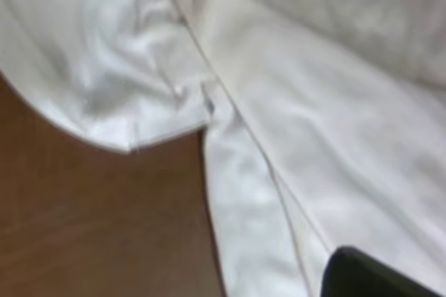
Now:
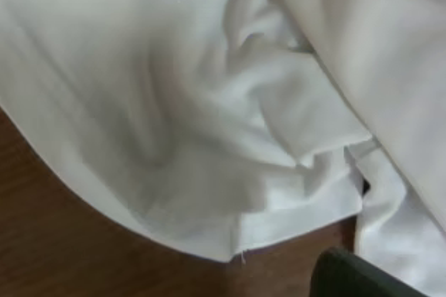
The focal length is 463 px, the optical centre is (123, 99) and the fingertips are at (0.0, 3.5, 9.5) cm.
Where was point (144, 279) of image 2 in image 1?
[75, 161]
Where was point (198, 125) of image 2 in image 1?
[114, 65]
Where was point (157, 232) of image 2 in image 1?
[86, 130]
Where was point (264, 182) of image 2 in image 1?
[153, 102]
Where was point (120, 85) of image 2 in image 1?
[64, 37]
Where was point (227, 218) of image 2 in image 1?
[130, 123]
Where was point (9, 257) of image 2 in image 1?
out of view
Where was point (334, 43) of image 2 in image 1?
[197, 20]
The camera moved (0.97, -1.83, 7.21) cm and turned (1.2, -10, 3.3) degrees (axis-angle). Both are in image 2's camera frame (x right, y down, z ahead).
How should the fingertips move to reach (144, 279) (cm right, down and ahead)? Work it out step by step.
Same point in image 1: (75, 161)
Lens distortion: small
Without the rotation = (75, 161) rotated by (-1.2, 10, -3.3) degrees = (160, 171)
Shift in y = 171 - 279 = -108 px
Pixels from centre = 171 - 99 = 72 px
Depth = (focal length · move down - pixels from centre · move ahead) / shift = (463 · (-1.83) - 72 · 7.21) / (-108) = (-847.29 - 519.12) / (-108) = -1366.41 / (-108) = 12.7 cm
Right of the camera = (x - centre x) · depth / focal length = (144 - 123) · 12.7 / 463 = 0.6 cm
Down from the camera = (y - centre y) · depth / focal length = (279 - 99) · 12.7 / 463 = 4.9 cm
From the fingertips = (right, down, depth) - fingertips = (0.6, 4.9, 12.7) - (0.0, 3.5, 9.5) = (0.6, 1.4, 3.2) cm
Between the fingers? no
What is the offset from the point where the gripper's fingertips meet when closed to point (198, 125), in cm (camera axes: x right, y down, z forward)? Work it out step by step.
Same point in image 1: (114, 65)
Lens distortion: small
Without the rotation = (114, 65) rotated by (-1.2, 10, -3.3) degrees = (194, 73)
Shift in y = 73 - 125 = -52 px
Pixels from centre = 73 - 99 = -26 px
Depth = (focal length · move down - pixels from centre · move ahead) / shift = (463 · (-1.83) - (-26) · 7.21) / (-52) = (-847.29 - (-187.46)) / (-52) = -659.83 / (-52) = 12.7 cm
Right of the camera = (x - centre x) · depth / focal length = (198 - 123) · 12.7 / 463 = 2.1 cm
Down from the camera = (y - centre y) · depth / focal length = (125 - 99) · 12.7 / 463 = 0.7 cm
From the fingertips = (right, down, depth) - fingertips = (2.1, 0.7, 12.7) - (0.0, 3.5, 9.5) = (2.1, -2.8, 3.2) cm
Between the fingers? no
